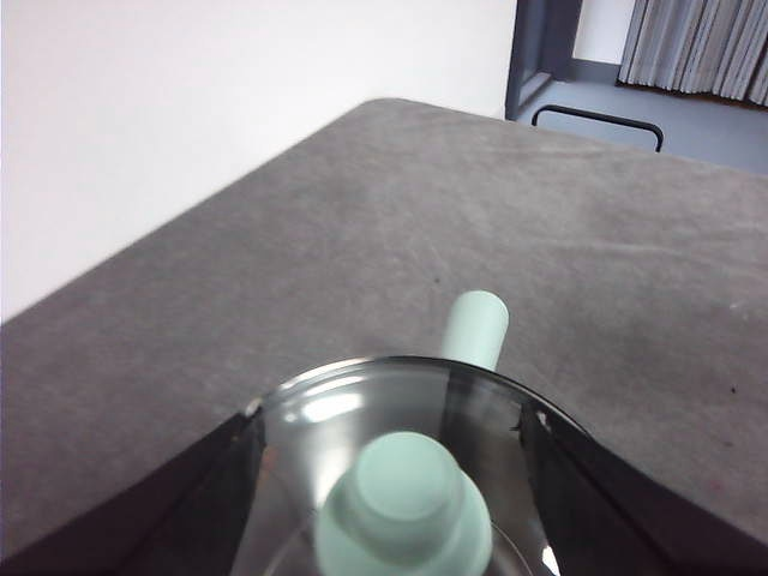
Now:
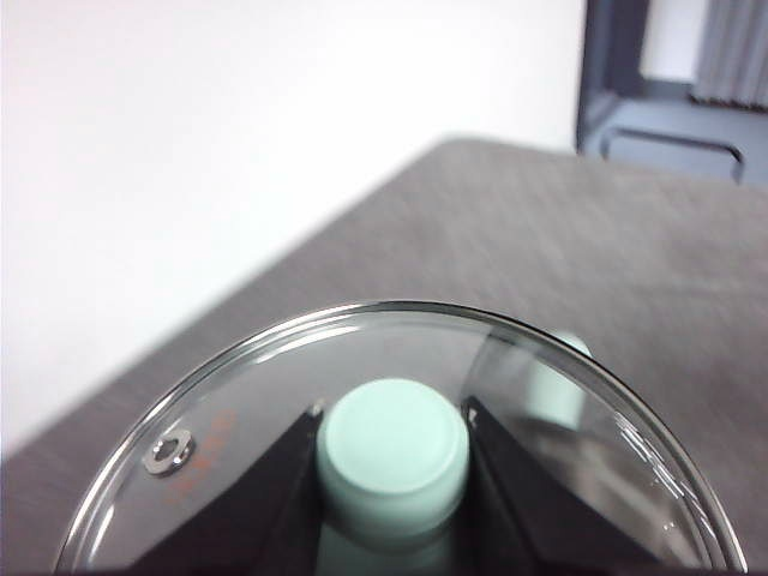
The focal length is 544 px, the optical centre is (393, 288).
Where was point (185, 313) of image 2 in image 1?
[71, 273]
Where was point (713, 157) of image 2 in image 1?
[636, 132]
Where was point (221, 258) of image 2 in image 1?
[114, 212]
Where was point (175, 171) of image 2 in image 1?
[54, 107]
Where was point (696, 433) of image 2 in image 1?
[610, 392]
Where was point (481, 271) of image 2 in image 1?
[403, 233]
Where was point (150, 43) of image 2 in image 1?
out of view
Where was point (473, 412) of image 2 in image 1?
on the gripper
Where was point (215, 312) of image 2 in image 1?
[107, 272]
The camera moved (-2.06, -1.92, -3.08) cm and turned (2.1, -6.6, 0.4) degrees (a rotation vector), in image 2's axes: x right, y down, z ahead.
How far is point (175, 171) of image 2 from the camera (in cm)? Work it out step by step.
In image 1: (54, 107)
Lens distortion: small
Corrected for the turn = (54, 107) rotated by (-2.1, 6.6, -0.4) degrees = (138, 141)
Shift in x = 138 − 175 = -37 px
Pixels from centre = 138 − 393 = -255 px
Depth = (focal length × move right − pixels from centre × move ahead) / shift = (544 × (-2.06) − (-255) × (-3.08)) / (-37) = (-1120.64 − 785.4) / (-37) = -1906.04 / (-37) = 51.5 cm
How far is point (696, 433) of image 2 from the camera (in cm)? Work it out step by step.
In image 1: (610, 392)
Lens distortion: small
Corrected for the turn = (610, 392) rotated by (-2.1, 6.6, -0.4) degrees = (689, 417)
Shift in y = 417 − 433 = -16 px
Pixels from centre = 417 − 288 = 129 px
Depth = (focal length × move down − pixels from centre × move ahead) / shift = (544 × (-1.92) − 129 × (-3.08)) / (-16) = (-1044.48 − (-397.32)) / (-16) = -647.16 / (-16) = 40.4 cm
